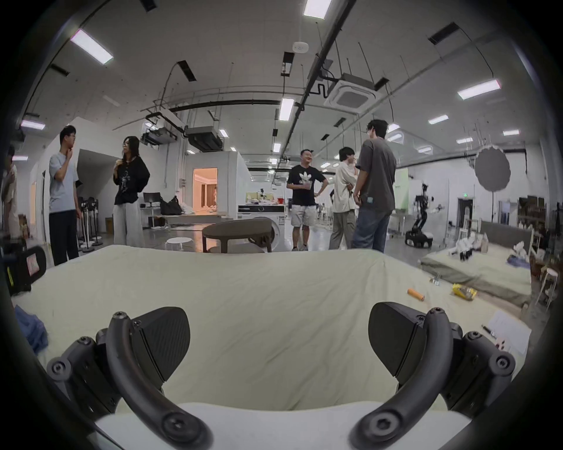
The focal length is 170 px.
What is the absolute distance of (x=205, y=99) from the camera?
4955mm

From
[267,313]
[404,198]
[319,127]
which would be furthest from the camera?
[319,127]

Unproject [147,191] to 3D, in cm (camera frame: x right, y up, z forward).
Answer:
(-500.1, 126.8, 484.8)

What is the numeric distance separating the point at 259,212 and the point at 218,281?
1488mm

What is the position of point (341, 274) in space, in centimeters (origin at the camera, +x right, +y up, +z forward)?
(26.5, -21.5, 68.2)

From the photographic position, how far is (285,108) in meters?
3.728

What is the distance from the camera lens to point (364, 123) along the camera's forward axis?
6.121m

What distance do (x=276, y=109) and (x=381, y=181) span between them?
7.226 meters

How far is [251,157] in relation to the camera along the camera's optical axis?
852.4 centimetres

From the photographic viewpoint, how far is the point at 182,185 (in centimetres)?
615.7

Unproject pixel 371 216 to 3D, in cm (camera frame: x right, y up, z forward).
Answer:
(86.0, 8.6, 144.7)

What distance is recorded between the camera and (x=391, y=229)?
5269mm

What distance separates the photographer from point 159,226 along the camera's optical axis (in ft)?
16.551

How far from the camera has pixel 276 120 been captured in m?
7.418

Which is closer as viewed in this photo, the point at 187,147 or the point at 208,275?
the point at 208,275

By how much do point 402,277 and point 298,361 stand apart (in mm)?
610

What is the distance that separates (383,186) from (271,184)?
7.812 metres

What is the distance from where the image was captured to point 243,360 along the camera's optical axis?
25.4 centimetres

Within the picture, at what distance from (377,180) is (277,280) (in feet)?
4.426

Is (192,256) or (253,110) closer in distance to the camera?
(192,256)

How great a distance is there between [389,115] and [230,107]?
23.686ft

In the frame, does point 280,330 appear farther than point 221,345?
Yes

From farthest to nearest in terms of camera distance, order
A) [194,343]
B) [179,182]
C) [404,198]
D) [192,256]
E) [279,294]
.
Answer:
1. [179,182]
2. [404,198]
3. [192,256]
4. [279,294]
5. [194,343]
